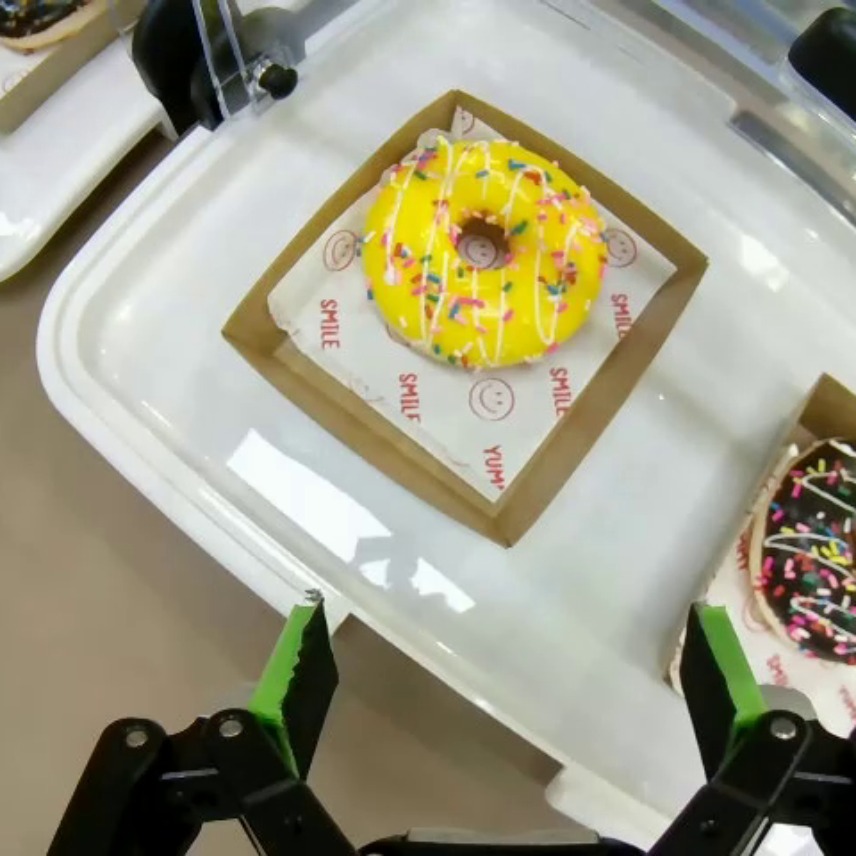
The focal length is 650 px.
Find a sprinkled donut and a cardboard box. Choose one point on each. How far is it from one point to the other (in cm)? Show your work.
Sprinkled donut: pixel (505, 311), depth ≈ 22.7 cm
Cardboard box: pixel (252, 330), depth ≈ 22.8 cm
Gap across the image ≈ 9.4 cm
Depth gap = 22.8 - 22.7 = 0.1 cm
Straight-line distance = sqrt(gap across the image^2 + depth gap^2) = sqrt(9.4^2 + 0.1^2) = 9.4 cm
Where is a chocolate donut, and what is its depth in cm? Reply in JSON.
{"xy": [842, 543], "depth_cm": 22.1}
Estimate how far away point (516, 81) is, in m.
0.28
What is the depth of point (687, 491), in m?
0.26
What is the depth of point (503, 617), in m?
0.24
